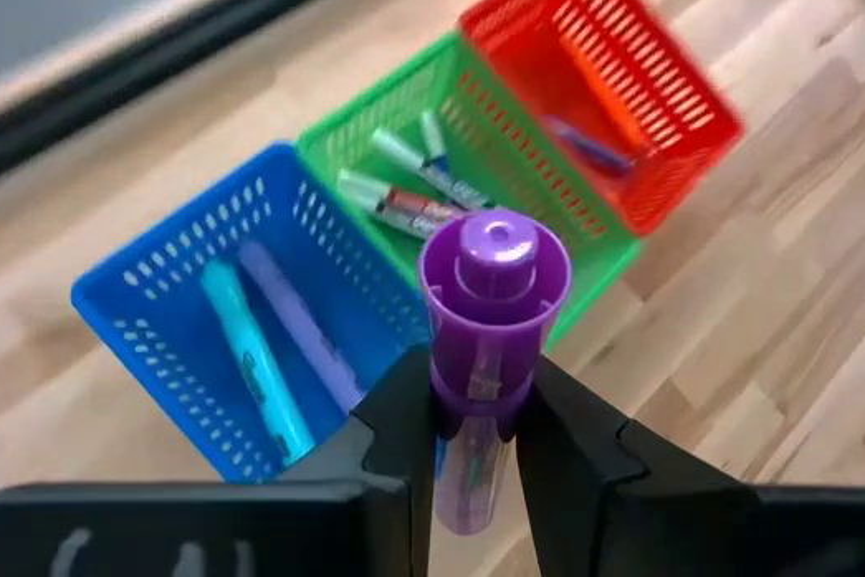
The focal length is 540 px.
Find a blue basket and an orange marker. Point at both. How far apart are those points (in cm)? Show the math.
Blue basket: at (139, 301), depth: about 25.2 cm
Orange marker: at (606, 96), depth: about 35.3 cm
Gap in the image plane: about 28.6 cm
Depth gap = 35.3 - 25.2 = 10.1 cm
Distance = sqrt(gap in the image plane^2 + depth gap^2) = sqrt(28.6^2 + 10.1^2) = 30.3 cm
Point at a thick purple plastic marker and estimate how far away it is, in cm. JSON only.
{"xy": [492, 265], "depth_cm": 6.7}
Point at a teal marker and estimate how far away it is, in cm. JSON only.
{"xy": [220, 281], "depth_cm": 26.4}
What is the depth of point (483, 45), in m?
0.323
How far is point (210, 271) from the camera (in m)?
0.264
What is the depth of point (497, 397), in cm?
8.2
